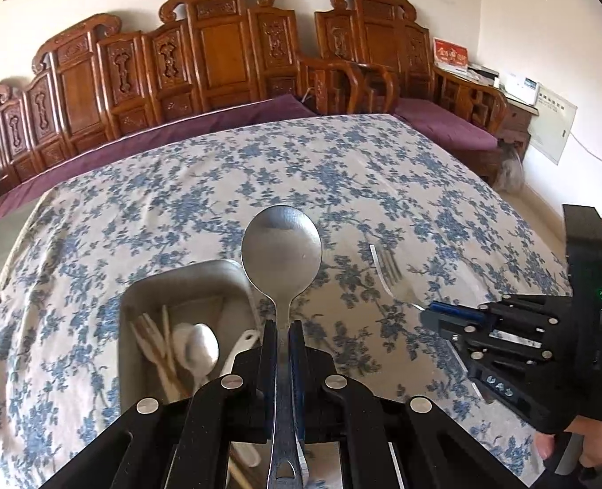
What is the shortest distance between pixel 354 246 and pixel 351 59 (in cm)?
124.0

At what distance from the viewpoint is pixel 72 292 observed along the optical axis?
26.8 cm

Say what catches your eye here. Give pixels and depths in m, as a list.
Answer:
- fork (388,265): 0.305 m
- grey utensil box (184,283): 0.243 m
- steel spoon (282,252): 0.145 m

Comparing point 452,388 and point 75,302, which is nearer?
point 452,388

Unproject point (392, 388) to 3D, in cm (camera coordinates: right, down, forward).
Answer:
(8.2, 12.4, 20.6)

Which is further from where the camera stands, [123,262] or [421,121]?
[421,121]

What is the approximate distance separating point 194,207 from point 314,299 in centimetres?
23.2

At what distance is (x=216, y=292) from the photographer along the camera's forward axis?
10.29 inches

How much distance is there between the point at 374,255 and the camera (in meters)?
0.315

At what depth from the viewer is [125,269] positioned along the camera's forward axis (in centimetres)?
29.7

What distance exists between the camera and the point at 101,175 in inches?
19.20

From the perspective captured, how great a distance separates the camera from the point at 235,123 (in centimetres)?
92.5

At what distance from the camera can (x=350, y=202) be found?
387 millimetres

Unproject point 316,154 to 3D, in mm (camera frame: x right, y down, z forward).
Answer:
(31, -168, 492)

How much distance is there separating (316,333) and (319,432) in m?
0.187

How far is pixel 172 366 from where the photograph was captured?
20.2cm

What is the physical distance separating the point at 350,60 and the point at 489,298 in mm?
1303

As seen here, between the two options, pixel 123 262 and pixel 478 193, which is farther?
pixel 478 193
